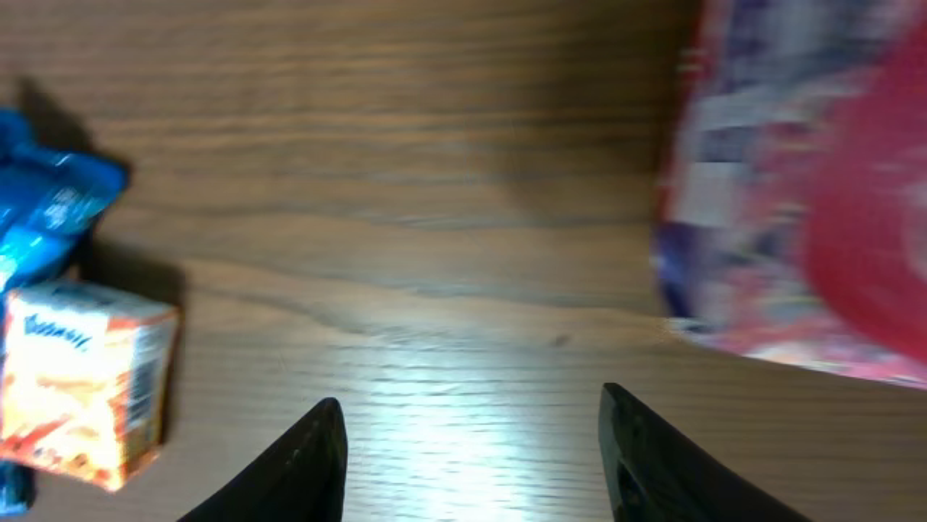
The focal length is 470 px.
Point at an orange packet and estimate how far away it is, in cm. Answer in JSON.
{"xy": [89, 334], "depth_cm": 16.8}
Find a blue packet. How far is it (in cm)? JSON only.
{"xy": [60, 186], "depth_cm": 17.8}
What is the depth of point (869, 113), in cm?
9.8
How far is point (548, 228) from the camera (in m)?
0.169
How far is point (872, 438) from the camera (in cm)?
16.4
